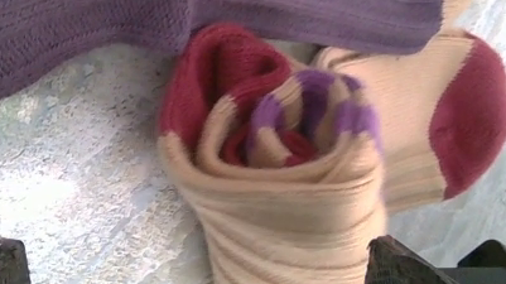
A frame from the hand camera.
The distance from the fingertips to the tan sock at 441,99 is 6.4 inches.
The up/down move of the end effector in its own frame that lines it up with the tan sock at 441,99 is 1.1 inches down.
